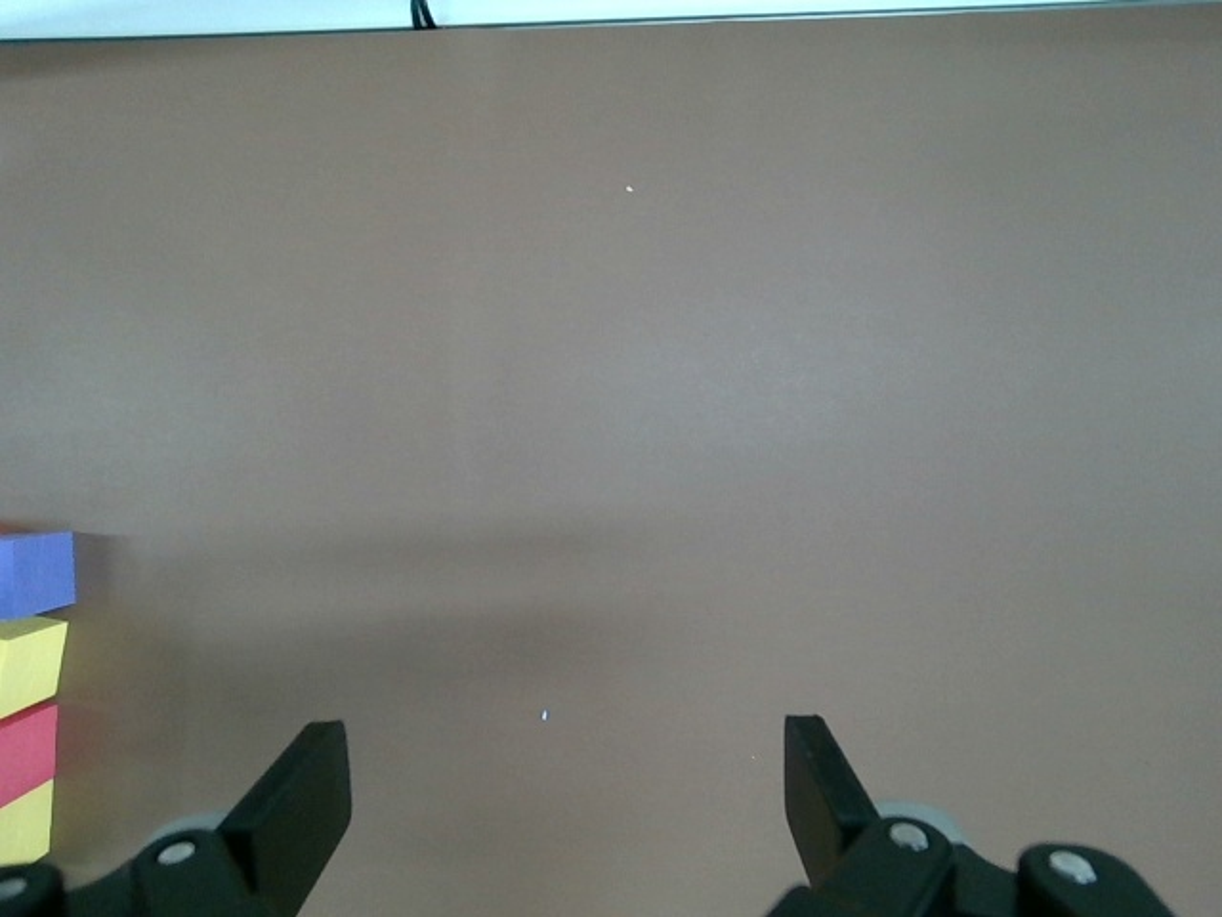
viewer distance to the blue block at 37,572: 56.6 cm
